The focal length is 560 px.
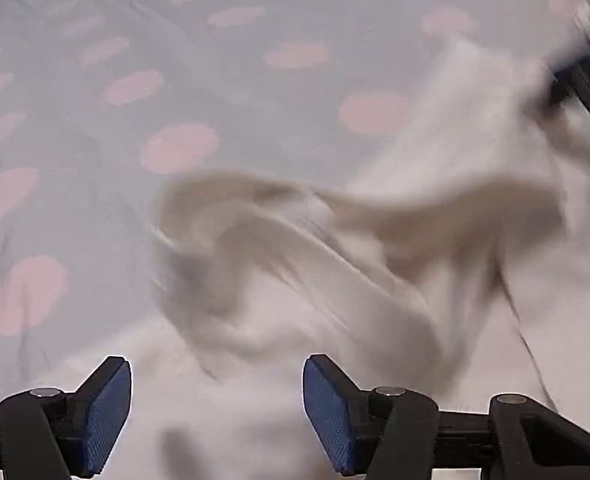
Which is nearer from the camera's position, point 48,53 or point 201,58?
point 201,58

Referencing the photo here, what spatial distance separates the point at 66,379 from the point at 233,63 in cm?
38.0

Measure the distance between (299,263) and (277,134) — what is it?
0.291 metres

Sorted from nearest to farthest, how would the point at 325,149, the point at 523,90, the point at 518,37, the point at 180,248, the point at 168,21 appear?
1. the point at 180,248
2. the point at 523,90
3. the point at 325,149
4. the point at 518,37
5. the point at 168,21

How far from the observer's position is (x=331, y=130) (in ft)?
1.493

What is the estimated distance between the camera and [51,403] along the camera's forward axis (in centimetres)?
9.7

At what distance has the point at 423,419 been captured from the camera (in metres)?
0.095

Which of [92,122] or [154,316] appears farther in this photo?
[92,122]

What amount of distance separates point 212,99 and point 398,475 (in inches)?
19.18

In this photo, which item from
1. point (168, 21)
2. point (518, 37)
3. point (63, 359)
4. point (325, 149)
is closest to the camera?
point (63, 359)

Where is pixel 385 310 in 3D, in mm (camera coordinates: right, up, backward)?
(31, -24, -187)

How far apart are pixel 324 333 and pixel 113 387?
0.088 metres

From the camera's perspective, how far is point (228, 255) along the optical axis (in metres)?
0.191

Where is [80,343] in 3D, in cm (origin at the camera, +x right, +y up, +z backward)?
(-13.5, -6.6, -33.5)

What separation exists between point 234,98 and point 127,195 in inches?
5.82

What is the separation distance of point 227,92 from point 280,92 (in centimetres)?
5.4

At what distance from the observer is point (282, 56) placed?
0.564 m

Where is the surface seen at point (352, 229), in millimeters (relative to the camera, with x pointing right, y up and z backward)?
(20, 4, -199)

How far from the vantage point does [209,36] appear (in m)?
0.631

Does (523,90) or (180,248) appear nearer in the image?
(180,248)

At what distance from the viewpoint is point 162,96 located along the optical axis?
0.544m

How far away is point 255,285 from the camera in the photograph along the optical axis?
0.637ft

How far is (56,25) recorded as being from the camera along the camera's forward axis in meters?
0.784
